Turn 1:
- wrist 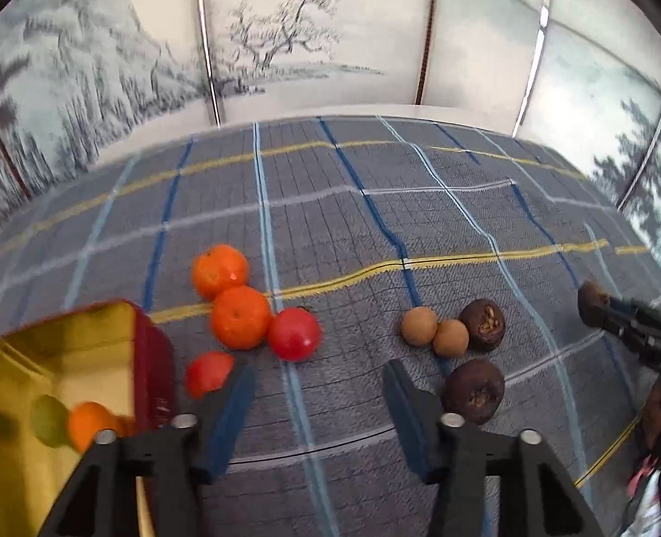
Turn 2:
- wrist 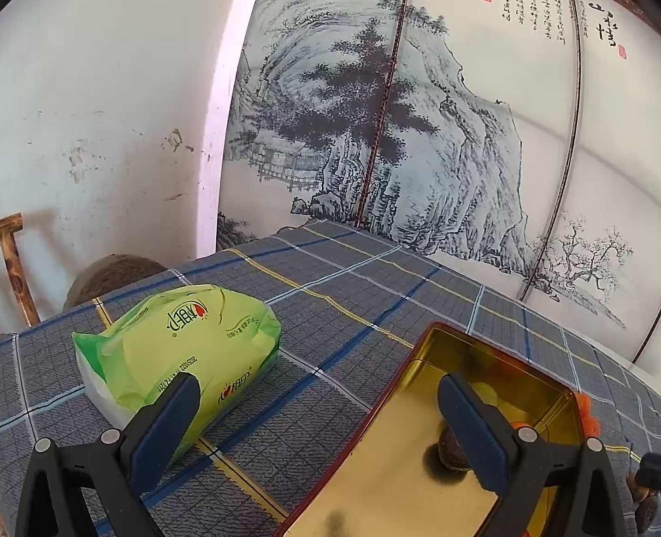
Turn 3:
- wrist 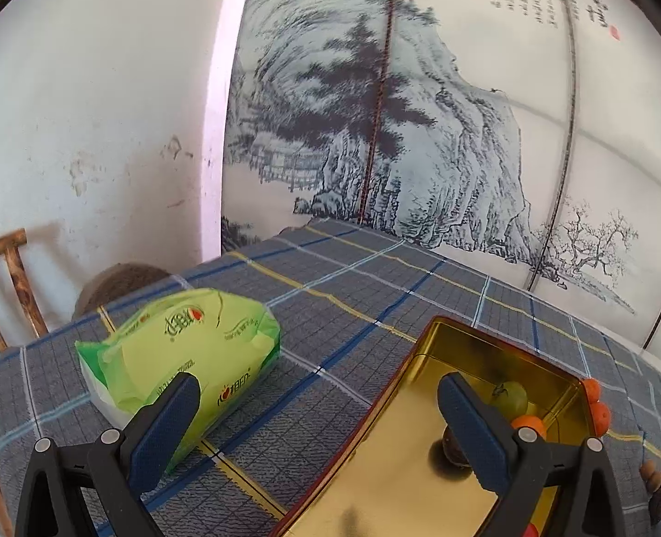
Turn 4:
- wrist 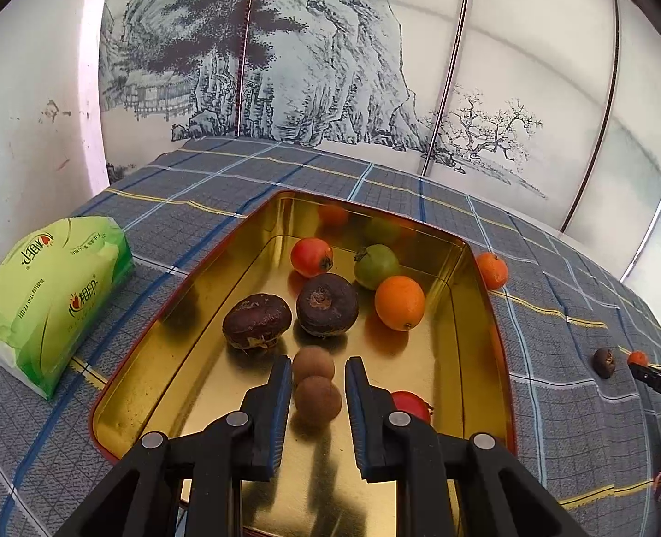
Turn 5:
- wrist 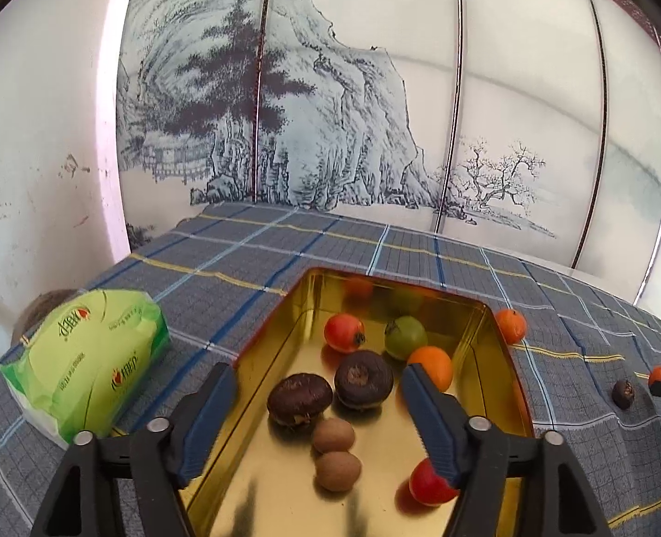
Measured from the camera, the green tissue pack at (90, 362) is 11.8 cm away.
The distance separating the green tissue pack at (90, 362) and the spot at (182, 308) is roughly 14.4 cm.
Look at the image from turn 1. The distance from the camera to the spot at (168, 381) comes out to 13.4 cm.
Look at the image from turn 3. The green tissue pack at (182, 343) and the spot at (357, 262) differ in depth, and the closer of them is the green tissue pack at (182, 343).
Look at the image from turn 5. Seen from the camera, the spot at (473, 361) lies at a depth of 22.7 cm.
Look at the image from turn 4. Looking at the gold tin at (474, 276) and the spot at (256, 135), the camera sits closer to the gold tin at (474, 276).
